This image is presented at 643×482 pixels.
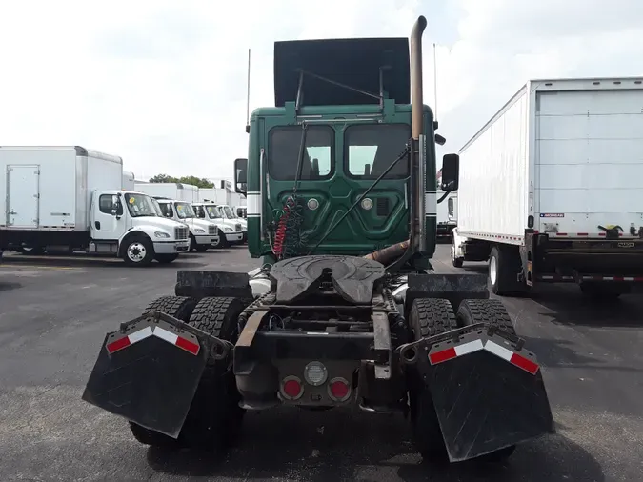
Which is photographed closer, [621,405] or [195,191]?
[621,405]

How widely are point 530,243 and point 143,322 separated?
23.7 feet

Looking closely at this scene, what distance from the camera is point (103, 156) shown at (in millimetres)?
19312

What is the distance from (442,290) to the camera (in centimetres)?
447

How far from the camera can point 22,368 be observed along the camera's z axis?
6.29 m

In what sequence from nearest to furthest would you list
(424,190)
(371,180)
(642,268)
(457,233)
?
(424,190)
(371,180)
(642,268)
(457,233)

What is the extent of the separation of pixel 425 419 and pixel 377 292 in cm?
102

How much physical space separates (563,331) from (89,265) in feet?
48.6

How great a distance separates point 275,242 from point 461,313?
248cm

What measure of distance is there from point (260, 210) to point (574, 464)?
12.1 ft

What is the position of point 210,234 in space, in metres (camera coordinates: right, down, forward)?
(-4.62, -0.26, 24.14)

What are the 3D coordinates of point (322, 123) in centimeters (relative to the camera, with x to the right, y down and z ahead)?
(1, -123, 605)

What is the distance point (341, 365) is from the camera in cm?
346

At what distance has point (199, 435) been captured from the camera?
12.8ft

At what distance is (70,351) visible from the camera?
7.07m

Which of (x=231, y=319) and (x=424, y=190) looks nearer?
(x=231, y=319)

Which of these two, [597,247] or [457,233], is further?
[457,233]

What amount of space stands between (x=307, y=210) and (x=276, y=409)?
6.95 ft

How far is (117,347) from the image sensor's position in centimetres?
349

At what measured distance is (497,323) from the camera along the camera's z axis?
3785 millimetres

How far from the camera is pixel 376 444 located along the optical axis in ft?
13.8

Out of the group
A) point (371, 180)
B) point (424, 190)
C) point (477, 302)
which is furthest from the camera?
point (371, 180)

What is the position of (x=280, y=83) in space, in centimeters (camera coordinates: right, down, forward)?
(-48, -187, 683)
